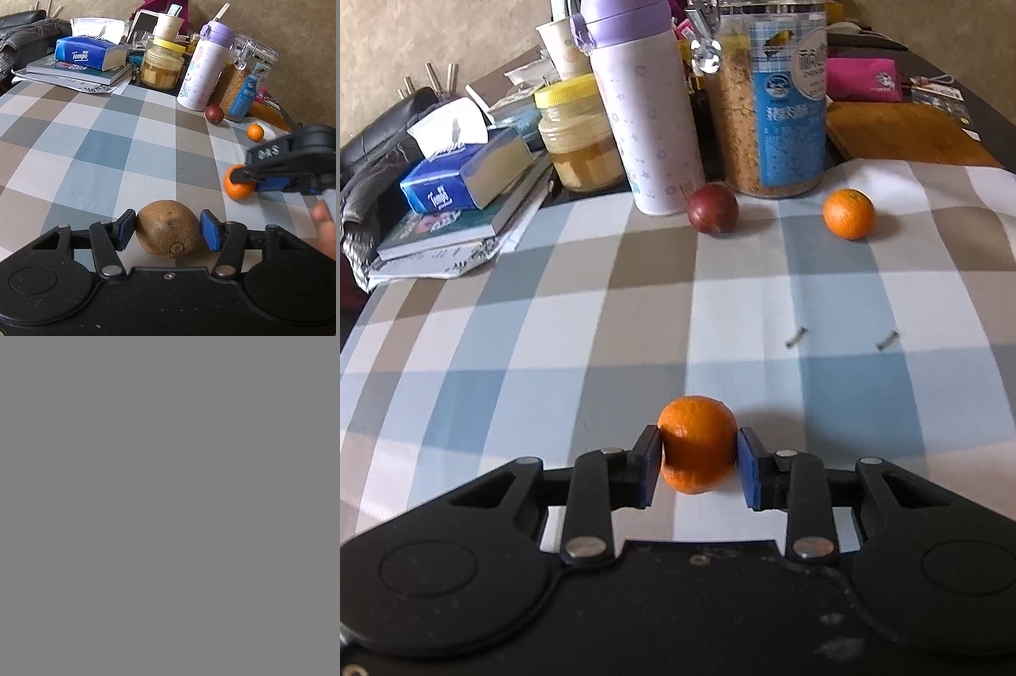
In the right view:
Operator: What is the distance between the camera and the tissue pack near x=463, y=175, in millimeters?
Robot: 328mm
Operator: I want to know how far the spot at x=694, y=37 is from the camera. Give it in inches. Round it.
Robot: 8in
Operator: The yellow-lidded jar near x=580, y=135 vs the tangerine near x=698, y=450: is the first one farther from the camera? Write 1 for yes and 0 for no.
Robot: 1
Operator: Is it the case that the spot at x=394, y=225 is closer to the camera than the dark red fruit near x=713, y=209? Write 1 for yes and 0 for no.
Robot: 0
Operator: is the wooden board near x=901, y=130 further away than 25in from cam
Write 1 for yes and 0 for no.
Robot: 0
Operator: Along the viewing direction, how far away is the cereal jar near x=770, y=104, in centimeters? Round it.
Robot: 23cm
